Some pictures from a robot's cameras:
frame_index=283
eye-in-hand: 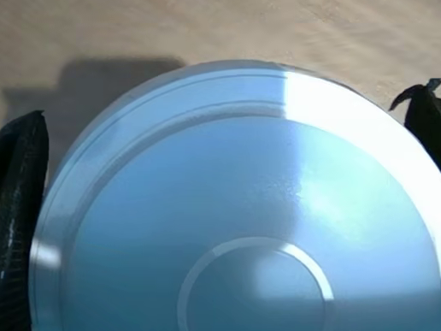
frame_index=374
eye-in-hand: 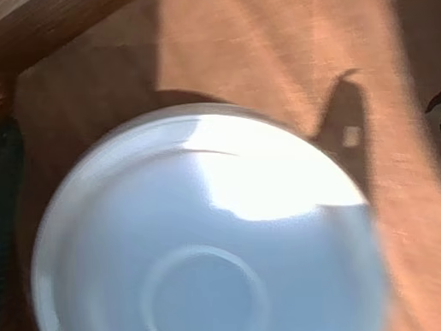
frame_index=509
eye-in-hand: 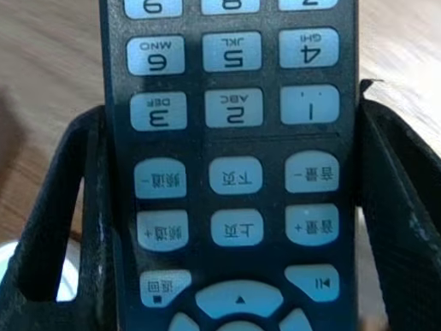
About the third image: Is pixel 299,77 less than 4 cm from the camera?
No
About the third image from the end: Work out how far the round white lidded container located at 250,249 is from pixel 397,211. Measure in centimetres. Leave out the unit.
2.1
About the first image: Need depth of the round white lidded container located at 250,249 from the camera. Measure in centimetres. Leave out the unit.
7.9
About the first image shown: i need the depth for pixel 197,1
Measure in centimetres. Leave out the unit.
18.7
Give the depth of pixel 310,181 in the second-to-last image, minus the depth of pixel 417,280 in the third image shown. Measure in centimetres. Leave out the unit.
3.7
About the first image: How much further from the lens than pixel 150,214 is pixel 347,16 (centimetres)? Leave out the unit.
11.2
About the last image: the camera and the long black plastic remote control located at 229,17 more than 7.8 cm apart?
Yes
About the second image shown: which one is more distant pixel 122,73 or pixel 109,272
pixel 122,73
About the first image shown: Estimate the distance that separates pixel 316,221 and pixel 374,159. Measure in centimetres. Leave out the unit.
1.2
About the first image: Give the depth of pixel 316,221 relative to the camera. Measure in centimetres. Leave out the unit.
8.0
